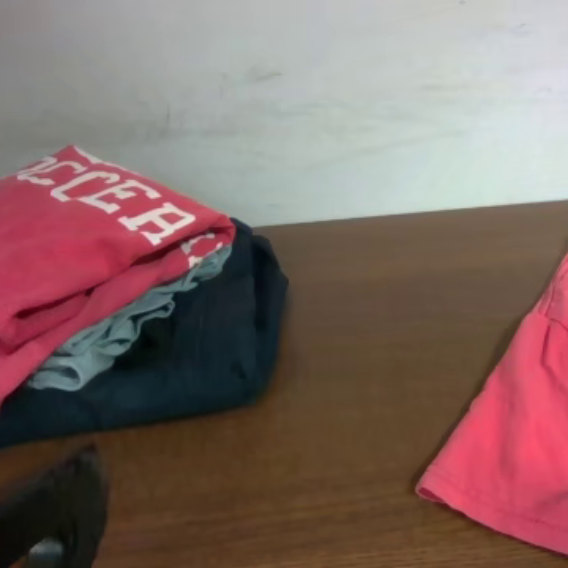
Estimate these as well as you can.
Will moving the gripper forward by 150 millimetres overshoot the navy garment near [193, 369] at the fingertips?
no
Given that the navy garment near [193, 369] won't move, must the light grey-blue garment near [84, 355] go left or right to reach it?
right
